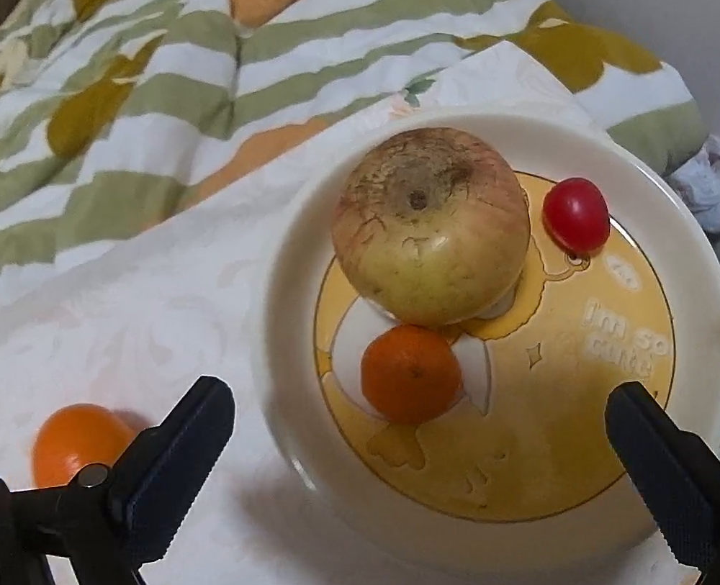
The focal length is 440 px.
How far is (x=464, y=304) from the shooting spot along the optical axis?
0.141 meters

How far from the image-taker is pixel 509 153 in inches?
7.88

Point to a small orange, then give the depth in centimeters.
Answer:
(411, 375), 14.6 centimeters

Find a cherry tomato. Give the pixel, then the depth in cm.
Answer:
(577, 215), 17.3 cm

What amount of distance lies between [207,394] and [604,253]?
0.180 metres

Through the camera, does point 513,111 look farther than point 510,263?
Yes

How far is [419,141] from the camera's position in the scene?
0.147 meters

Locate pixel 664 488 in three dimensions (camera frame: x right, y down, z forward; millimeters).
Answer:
(60, 42, 69)

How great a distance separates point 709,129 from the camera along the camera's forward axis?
0.509 meters

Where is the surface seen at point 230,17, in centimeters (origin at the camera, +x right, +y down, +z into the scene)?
(-19.9, -38.4, 52.9)

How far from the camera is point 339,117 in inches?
16.38

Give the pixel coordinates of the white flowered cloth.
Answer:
(151,334)

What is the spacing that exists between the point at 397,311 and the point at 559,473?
3.70 inches

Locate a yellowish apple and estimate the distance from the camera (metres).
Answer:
(430, 225), 0.133 metres

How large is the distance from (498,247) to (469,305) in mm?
22

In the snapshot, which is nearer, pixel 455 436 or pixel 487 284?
pixel 487 284

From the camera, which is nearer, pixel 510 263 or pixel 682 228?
pixel 510 263

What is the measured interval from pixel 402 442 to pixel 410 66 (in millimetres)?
404

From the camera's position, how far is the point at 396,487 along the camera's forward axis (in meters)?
0.158

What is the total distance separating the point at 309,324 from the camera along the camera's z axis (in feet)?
0.596

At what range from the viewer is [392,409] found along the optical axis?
0.151 m

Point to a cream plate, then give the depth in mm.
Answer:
(699, 275), 157 mm
